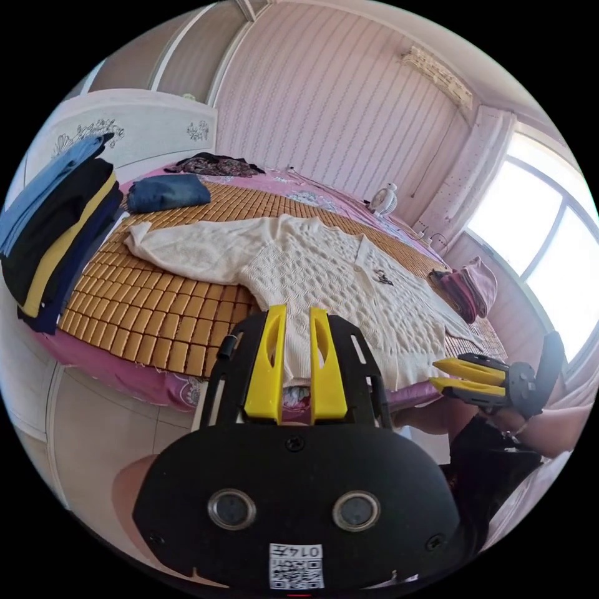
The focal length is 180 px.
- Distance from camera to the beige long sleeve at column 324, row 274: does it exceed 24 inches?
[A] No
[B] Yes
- A
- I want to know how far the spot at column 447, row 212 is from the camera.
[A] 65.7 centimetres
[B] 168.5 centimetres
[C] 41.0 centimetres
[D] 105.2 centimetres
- B
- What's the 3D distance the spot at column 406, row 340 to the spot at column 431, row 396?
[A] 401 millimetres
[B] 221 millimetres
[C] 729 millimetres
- B
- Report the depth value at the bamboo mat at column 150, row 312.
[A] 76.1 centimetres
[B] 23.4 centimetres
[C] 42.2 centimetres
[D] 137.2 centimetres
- B
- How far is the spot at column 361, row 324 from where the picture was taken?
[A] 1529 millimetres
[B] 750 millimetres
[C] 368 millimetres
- C
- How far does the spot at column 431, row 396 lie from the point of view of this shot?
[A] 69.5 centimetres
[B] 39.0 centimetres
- B
